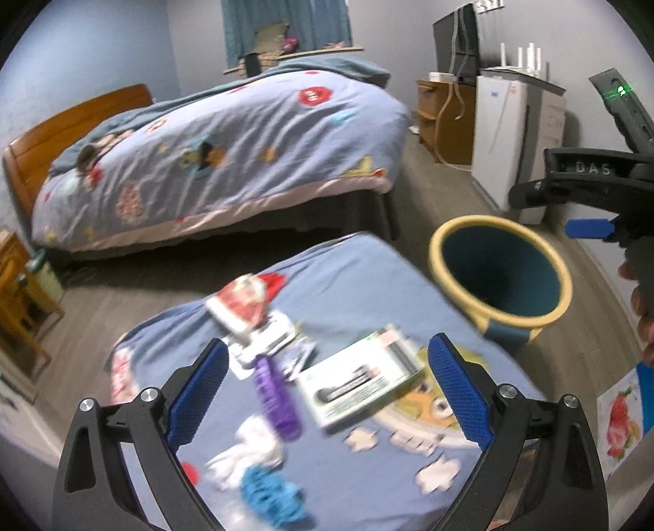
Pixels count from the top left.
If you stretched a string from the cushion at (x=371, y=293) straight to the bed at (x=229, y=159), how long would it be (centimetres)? Roughly 46.6 cm
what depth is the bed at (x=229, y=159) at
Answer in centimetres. Roughly 56.0 cm
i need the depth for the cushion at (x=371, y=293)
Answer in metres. Roughly 0.366 m
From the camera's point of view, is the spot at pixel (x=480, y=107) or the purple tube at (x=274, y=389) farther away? The spot at pixel (x=480, y=107)
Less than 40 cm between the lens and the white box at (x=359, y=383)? Yes
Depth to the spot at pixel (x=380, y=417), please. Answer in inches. Roughly 9.3 in
